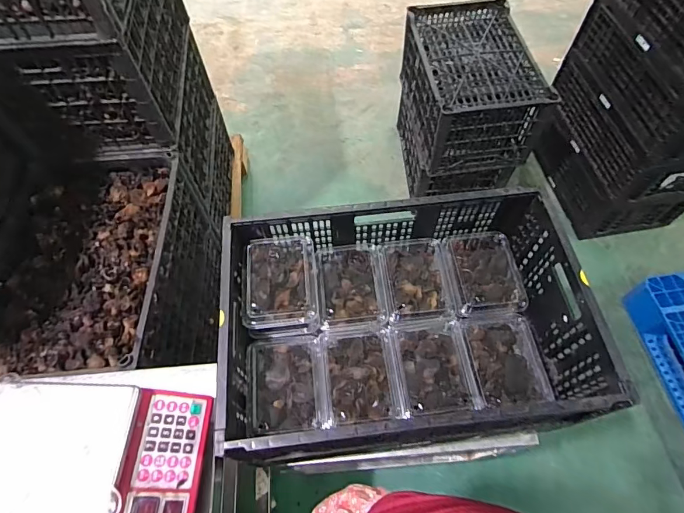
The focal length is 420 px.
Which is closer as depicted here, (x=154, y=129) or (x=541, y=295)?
(x=541, y=295)

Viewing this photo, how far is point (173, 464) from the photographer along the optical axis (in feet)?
1.891

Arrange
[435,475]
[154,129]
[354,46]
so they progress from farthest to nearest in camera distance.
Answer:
[354,46]
[435,475]
[154,129]

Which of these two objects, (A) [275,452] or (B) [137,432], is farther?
(A) [275,452]

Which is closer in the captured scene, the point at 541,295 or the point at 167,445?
the point at 167,445

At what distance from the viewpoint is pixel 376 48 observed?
7.342 feet

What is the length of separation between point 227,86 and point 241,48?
12.96 inches

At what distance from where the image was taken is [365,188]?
1735mm

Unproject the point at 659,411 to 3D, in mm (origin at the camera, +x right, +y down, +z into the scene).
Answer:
(986, 482, 1295)

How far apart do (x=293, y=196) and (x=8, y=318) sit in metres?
1.200

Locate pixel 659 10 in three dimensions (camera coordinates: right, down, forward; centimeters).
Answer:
(90.1, -69.7, 118.3)

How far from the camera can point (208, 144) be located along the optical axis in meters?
1.381

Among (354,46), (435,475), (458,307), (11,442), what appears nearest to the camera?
(11,442)

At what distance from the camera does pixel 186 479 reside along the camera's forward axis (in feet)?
1.892

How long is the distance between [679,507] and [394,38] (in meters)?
2.272

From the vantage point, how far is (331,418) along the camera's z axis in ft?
2.230

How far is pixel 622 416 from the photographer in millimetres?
1292

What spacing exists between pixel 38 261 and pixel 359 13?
216.9 centimetres

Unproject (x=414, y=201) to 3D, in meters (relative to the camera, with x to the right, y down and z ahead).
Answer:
(0.130, -0.098, 0.750)

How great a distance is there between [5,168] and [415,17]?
130.0 cm

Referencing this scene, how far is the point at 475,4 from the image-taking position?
151.0 cm

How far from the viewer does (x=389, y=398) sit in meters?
0.697

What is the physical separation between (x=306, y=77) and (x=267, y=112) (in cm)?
28.5
